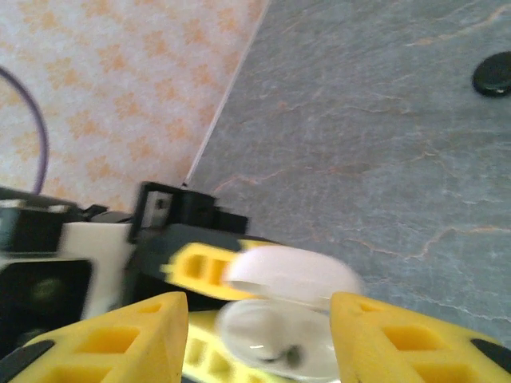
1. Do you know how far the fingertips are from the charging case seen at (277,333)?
1.4 cm
